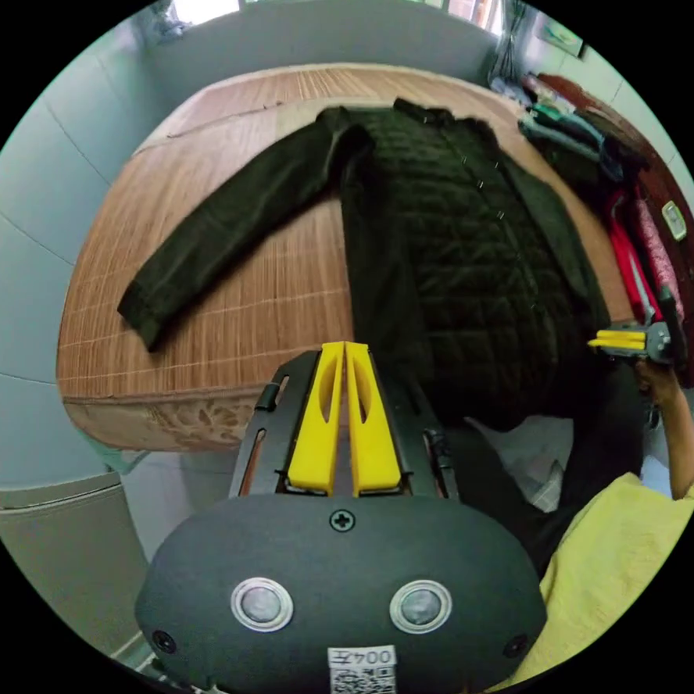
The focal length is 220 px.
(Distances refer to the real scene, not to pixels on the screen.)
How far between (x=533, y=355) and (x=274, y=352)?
13.75 inches

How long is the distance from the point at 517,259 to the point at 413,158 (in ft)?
0.865

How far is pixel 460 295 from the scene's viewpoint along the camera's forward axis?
0.841 ft

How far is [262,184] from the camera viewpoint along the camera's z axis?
0.939 ft

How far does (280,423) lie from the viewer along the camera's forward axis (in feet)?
0.249

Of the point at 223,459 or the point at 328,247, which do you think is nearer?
the point at 328,247

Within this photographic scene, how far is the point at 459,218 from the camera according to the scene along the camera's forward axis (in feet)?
0.931

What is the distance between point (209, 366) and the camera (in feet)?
0.762

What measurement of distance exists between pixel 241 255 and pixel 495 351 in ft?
1.188

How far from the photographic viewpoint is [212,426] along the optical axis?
23.8 centimetres

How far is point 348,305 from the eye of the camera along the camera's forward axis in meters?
0.258

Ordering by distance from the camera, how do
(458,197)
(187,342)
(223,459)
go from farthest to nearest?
(223,459), (458,197), (187,342)

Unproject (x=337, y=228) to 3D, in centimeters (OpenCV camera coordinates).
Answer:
(-1.3, -16.6, 28.3)

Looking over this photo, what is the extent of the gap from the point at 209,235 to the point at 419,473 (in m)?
0.364

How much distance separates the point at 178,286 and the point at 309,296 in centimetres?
18.3

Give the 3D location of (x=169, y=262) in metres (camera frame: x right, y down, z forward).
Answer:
(-0.259, -0.125, 0.244)

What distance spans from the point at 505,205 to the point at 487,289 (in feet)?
0.755

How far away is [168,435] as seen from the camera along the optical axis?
0.813 feet

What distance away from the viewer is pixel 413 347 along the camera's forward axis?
0.787 feet

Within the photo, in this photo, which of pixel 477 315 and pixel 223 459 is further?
pixel 223 459

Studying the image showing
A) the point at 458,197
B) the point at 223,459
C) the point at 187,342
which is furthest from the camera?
the point at 223,459

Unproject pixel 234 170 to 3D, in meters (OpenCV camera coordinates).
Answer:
(-0.214, -0.339, 0.306)

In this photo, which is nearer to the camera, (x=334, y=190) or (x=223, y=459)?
(x=334, y=190)
